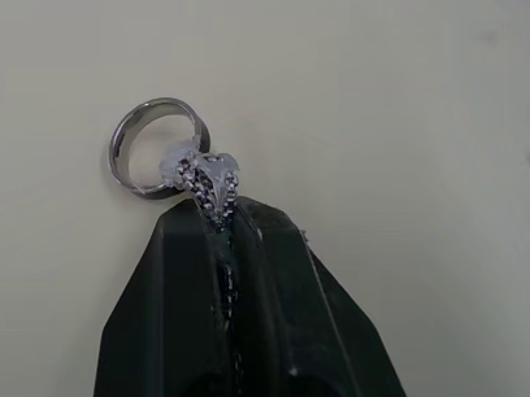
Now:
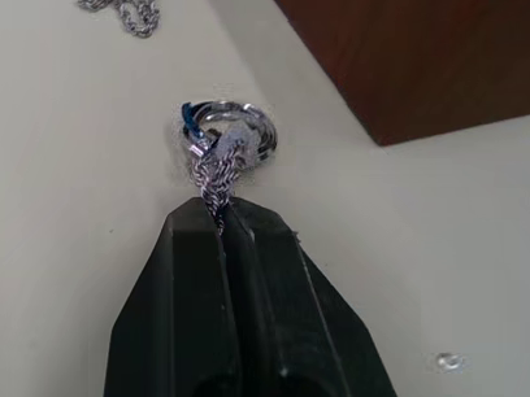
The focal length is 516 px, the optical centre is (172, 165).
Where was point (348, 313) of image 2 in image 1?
on the gripper
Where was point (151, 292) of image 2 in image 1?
on the gripper
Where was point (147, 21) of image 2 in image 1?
out of view
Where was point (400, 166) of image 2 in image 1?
out of view
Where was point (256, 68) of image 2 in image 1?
out of view
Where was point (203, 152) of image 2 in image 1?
moved
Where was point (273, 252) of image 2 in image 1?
on the gripper
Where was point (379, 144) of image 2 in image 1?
out of view
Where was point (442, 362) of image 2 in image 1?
out of view
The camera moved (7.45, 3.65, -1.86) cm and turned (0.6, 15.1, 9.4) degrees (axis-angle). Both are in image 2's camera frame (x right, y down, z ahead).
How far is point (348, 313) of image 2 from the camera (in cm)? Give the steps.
Same point in image 1: it moves with the camera, so can't triangulate
Estimated depth ≈ 6.7 cm
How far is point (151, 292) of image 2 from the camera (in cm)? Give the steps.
Same point in image 1: it moves with the camera, so can't triangulate
Estimated depth ≈ 6.9 cm
